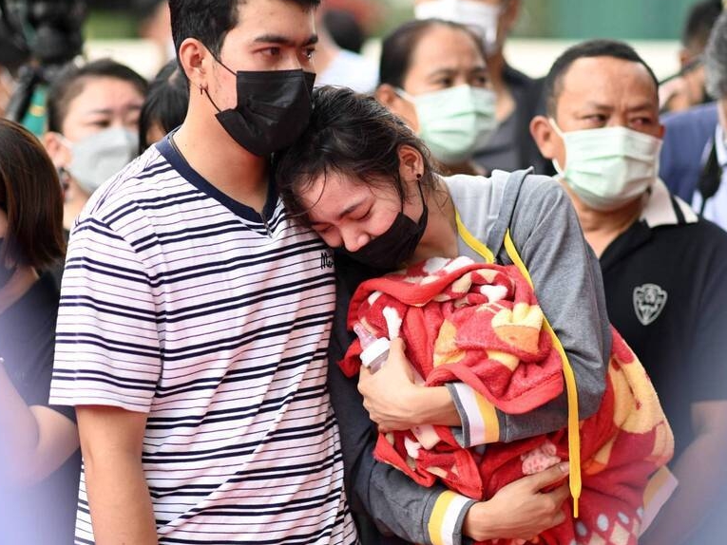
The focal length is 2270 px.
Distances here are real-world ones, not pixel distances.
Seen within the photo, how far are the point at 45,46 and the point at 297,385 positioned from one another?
3.90m

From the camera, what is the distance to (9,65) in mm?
8733

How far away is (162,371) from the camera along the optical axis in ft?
12.2

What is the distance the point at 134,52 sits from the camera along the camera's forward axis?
1760 centimetres

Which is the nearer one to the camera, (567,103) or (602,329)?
(602,329)

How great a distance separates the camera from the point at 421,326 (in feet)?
13.1

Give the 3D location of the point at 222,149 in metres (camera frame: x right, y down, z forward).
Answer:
(-0.24, -0.21, 3.86)

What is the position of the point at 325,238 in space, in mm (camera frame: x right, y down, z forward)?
(-68, -60, 4028)

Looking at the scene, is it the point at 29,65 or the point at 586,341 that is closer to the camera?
the point at 586,341

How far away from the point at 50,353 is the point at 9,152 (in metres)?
0.51

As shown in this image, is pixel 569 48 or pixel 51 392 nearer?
pixel 51 392

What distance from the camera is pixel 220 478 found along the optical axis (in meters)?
3.82

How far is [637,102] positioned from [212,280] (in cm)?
207

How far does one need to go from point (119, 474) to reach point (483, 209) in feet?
3.28

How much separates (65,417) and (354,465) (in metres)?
0.54

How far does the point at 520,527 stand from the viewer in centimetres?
391

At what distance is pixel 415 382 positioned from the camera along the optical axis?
3.95m

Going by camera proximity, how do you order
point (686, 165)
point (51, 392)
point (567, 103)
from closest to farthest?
point (51, 392) < point (567, 103) < point (686, 165)

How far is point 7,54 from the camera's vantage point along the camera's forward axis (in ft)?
28.6

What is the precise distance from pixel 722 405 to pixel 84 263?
2.04 m

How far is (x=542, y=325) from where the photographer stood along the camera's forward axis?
384 cm

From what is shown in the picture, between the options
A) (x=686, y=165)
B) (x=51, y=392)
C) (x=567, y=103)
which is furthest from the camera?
(x=686, y=165)

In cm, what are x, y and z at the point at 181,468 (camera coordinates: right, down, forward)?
(-31, 33, 380)
